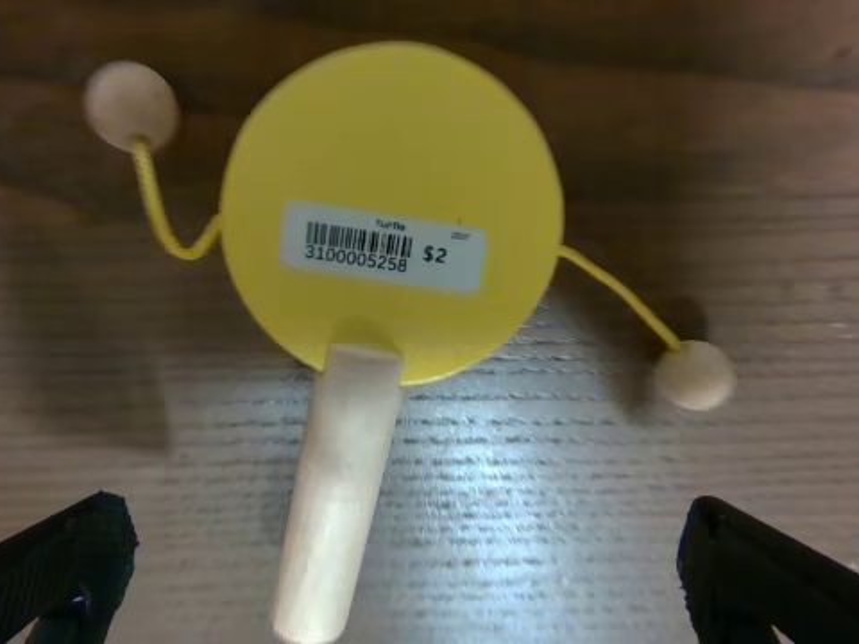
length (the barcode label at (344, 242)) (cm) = 2.9
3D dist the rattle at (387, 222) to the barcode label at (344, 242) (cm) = 0.7
